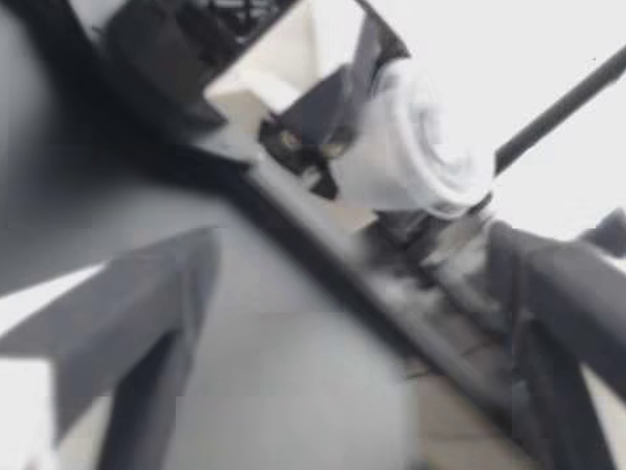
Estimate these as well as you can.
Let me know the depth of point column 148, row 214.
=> 0.543 m.
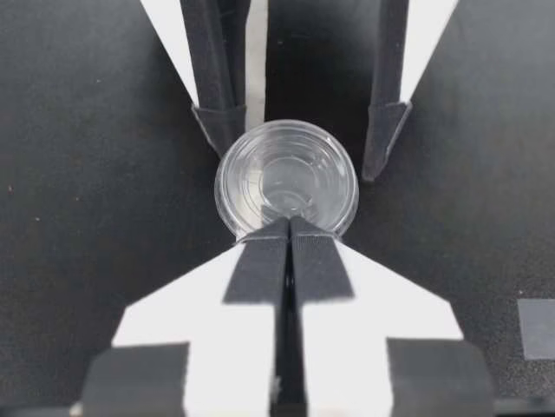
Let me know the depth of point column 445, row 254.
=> 0.199 m.
